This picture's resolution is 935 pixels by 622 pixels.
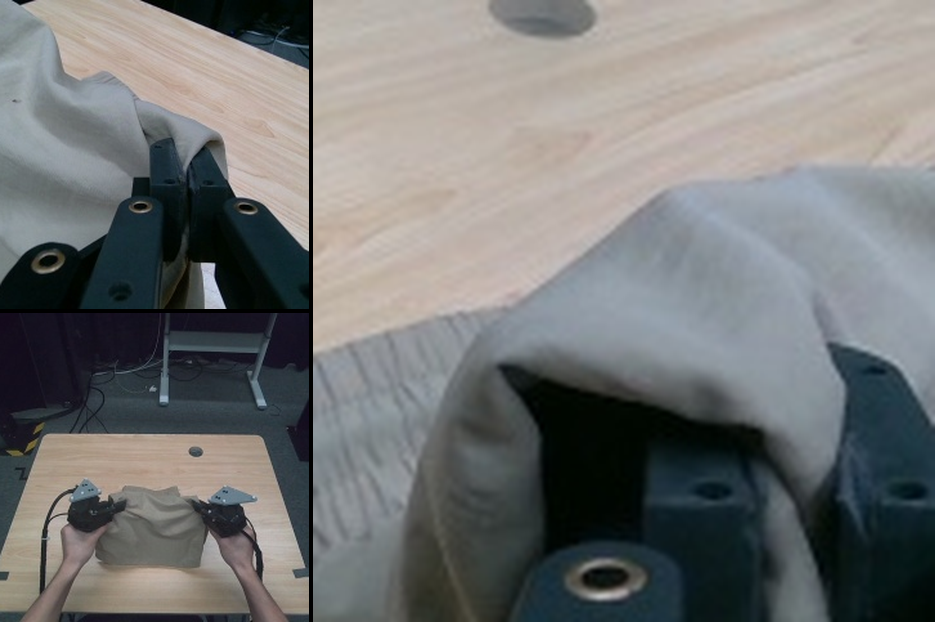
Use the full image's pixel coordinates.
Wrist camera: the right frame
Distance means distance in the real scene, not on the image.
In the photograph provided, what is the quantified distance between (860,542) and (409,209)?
0.30 m

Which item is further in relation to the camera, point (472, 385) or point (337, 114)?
point (337, 114)

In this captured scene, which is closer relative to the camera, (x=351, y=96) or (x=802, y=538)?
(x=802, y=538)

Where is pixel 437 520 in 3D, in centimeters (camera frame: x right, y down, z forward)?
(-1.9, 2.1, 9.7)

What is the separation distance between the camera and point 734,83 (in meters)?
0.45

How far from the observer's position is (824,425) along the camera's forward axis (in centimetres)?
9.1

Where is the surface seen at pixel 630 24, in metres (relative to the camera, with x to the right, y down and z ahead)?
(0.004, -0.136, 0.476)

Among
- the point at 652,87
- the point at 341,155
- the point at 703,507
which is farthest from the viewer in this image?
the point at 652,87

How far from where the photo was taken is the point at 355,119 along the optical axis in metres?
0.39

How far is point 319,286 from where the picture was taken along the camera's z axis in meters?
0.32

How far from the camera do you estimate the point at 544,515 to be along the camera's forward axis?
96 millimetres

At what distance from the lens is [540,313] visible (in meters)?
0.10

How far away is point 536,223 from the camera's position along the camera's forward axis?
36.2cm

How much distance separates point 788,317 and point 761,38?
412mm

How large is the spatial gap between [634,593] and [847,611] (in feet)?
0.07

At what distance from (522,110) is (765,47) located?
138 mm

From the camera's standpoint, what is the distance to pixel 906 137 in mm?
441

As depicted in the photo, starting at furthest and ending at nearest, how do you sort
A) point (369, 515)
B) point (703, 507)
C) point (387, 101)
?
1. point (387, 101)
2. point (369, 515)
3. point (703, 507)

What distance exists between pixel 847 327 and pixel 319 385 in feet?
0.48

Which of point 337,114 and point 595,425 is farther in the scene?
point 337,114

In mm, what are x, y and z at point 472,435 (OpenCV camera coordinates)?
(-14, 12, 93)

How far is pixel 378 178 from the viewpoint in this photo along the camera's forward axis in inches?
14.44

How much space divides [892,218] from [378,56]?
0.33 metres
